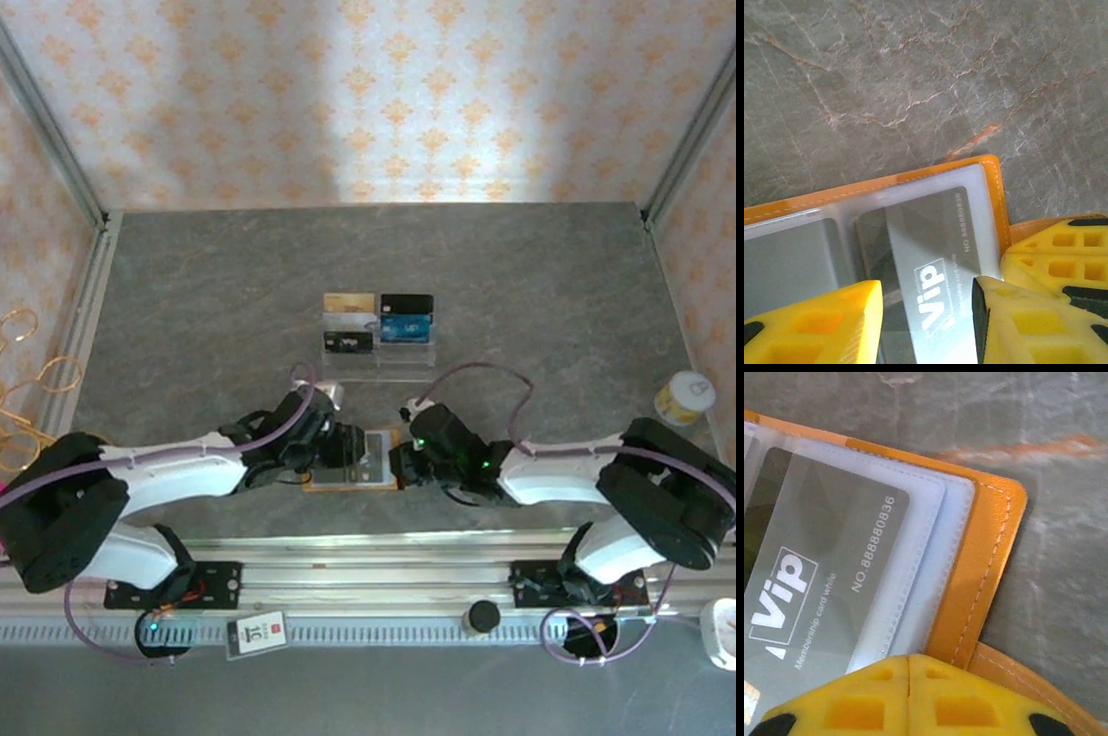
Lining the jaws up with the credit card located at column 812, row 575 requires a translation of 0.03 m left and 0.02 m up.
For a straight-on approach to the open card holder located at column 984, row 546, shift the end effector 0.02 m right and 0.03 m up.
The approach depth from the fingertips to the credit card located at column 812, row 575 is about 0.02 m.
